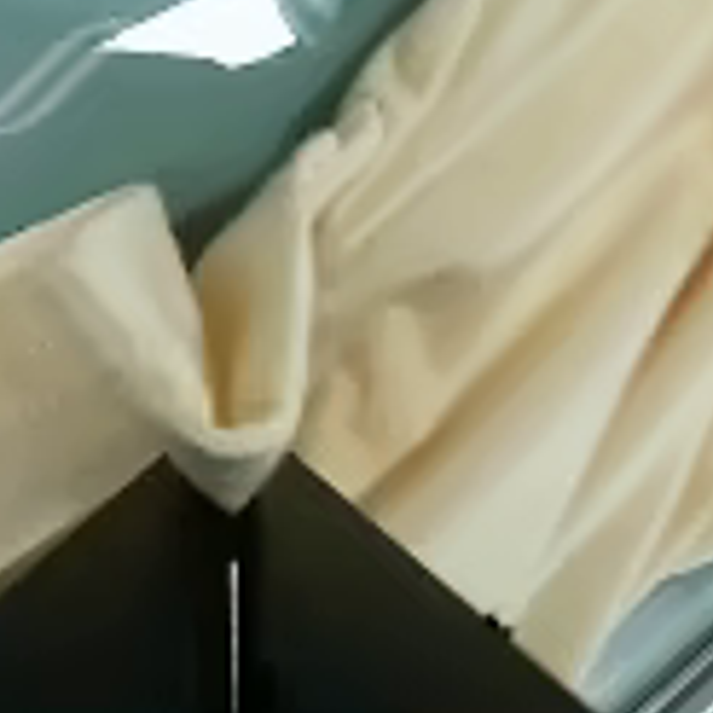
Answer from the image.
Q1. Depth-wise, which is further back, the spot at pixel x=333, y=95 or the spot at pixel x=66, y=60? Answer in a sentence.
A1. Looking at the spot at pixel x=333, y=95 and the spot at pixel x=66, y=60, the one further back is the spot at pixel x=333, y=95.

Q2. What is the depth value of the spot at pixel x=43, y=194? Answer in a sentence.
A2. The distance between the lens and the spot at pixel x=43, y=194 is 168 millimeters.

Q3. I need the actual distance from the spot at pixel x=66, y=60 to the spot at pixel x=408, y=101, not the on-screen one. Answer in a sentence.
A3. Measured point to point, the spot at pixel x=66, y=60 and the spot at pixel x=408, y=101 are 57 millimeters apart.

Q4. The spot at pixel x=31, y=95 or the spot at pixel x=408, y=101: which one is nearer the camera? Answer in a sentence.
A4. Of the spot at pixel x=31, y=95 and the spot at pixel x=408, y=101, the one in front from the camera's view is the spot at pixel x=31, y=95.

